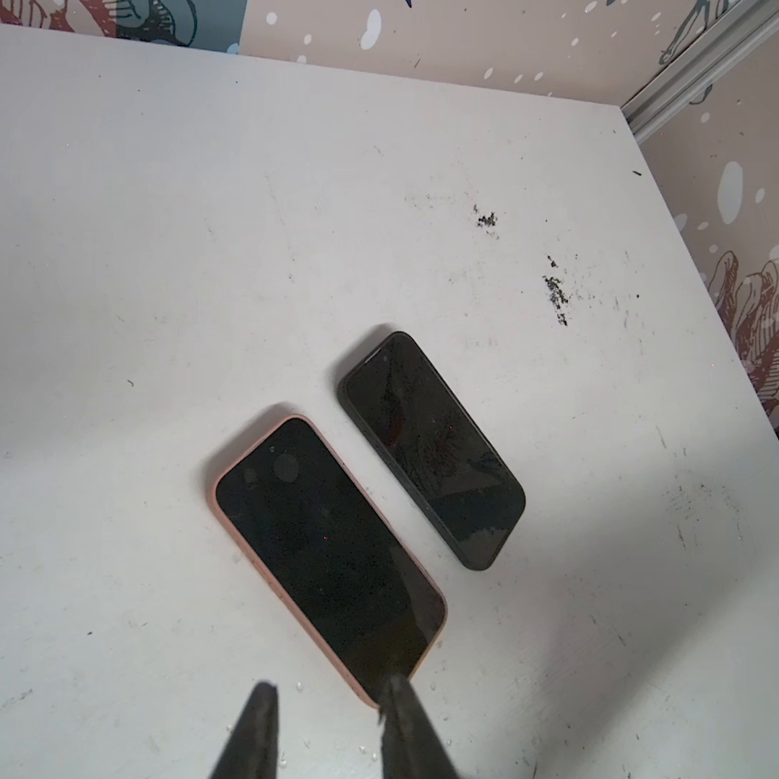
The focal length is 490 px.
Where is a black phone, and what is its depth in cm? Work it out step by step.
Position in the image: (398, 399)
Opposite edges: (366, 357), (505, 540)
Size in the image = √((505 - 366)² + (540 - 357)²) = 230 px
Actual size ≈ 14.9 cm
Distance from the camera = focal length × actual size / size in the image = 490 × 14.9 / 230 = 31.7 cm
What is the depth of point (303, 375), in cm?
30.5
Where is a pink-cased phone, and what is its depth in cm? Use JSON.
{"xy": [282, 420], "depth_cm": 29.0}
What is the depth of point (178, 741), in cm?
22.2
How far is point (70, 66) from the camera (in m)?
0.294
